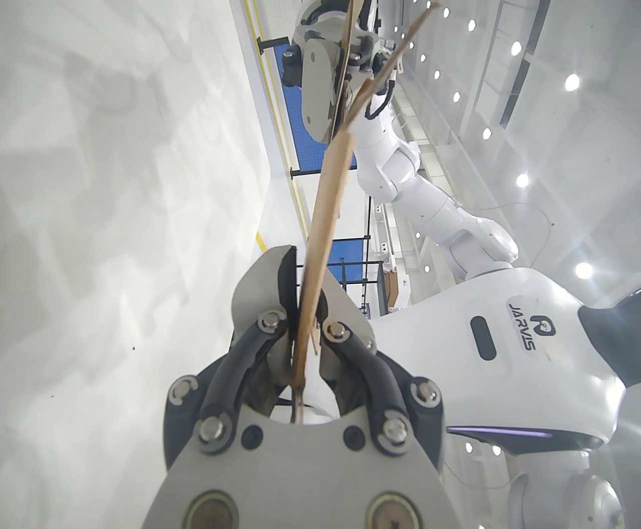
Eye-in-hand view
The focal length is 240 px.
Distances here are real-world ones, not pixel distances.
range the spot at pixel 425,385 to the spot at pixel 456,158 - 6.17m
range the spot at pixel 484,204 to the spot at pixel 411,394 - 5.45m
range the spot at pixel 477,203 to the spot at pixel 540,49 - 2.35m
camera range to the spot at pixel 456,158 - 4.87m
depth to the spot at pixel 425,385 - 0.07m
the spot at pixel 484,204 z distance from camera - 4.28m
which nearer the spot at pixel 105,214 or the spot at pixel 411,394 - the spot at pixel 411,394
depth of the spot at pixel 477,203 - 4.38m
